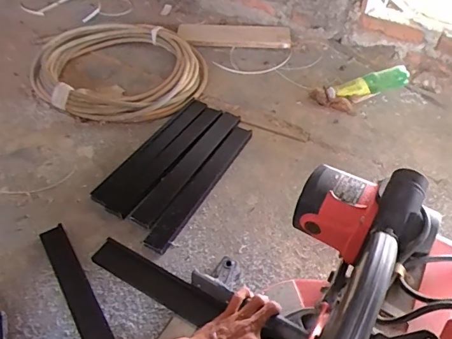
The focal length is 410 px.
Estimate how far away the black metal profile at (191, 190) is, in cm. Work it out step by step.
Endpoints: (242, 128), (151, 249)
Real size ≈ 33.4 cm
Size in pixels = √((242 - 151)² + (249 - 128)²) = 151 px
Depth = focal length × real size / size in pixels = 410 × 33.4 / 151 = 90.7 cm
